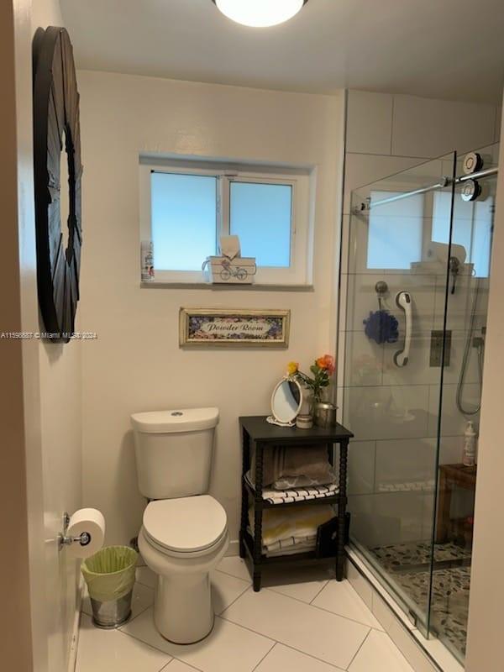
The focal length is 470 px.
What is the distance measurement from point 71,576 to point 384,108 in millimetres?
2402

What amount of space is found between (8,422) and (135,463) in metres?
1.86

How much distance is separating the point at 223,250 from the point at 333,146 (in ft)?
2.51

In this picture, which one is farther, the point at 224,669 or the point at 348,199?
the point at 348,199

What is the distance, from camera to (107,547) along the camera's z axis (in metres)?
2.14

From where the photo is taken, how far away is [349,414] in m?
2.44

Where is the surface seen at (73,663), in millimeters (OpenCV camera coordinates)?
(-635, 1164, 1688)

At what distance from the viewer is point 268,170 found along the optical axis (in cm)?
242

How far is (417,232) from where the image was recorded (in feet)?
7.06

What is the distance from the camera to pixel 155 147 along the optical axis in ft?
7.18

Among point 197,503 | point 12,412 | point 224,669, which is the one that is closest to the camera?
point 12,412

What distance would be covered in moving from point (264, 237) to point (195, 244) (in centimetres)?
36

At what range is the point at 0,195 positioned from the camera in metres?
0.53

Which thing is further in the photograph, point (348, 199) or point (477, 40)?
point (348, 199)

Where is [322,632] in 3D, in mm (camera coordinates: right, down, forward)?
(284, 1189, 1900)

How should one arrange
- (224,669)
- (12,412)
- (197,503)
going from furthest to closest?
(197,503) > (224,669) > (12,412)

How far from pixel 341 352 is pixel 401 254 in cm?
56

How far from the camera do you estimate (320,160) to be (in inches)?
93.4

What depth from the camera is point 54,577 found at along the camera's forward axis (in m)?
1.11

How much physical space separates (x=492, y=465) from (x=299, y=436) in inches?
39.2

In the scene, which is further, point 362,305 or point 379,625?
point 362,305

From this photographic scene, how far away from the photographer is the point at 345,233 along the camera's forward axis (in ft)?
7.76

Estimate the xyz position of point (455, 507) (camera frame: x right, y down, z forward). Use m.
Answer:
(1.01, 0.85, 2.34)
